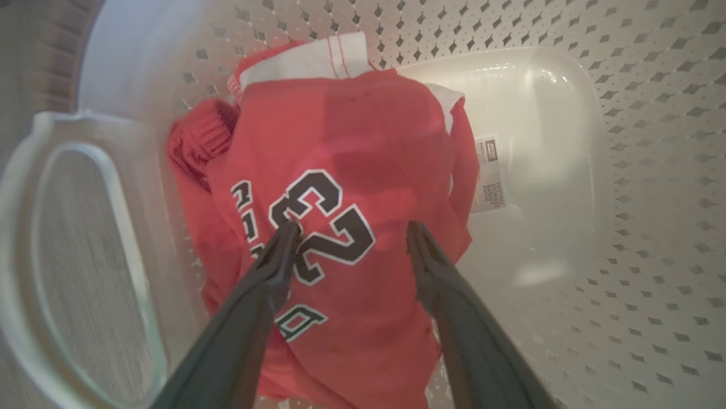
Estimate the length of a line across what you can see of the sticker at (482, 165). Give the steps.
Physical span: about 6.0 cm
Opposite edges: (479, 137), (488, 210)
Apparent span = sqrt((488 - 479)^2 + (210 - 137)^2) = 74 px
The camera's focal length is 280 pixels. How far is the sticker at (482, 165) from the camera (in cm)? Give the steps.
Depth = focal length * physical span / apparent span = 280 * 6.0 / 74 = 22.7 cm
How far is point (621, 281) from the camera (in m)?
0.179
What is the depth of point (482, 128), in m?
0.222
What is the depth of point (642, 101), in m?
0.146
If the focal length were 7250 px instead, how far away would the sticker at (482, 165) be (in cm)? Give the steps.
Depth = focal length * physical span / apparent span = 7250 * 6.0 / 74 = 587.8 cm
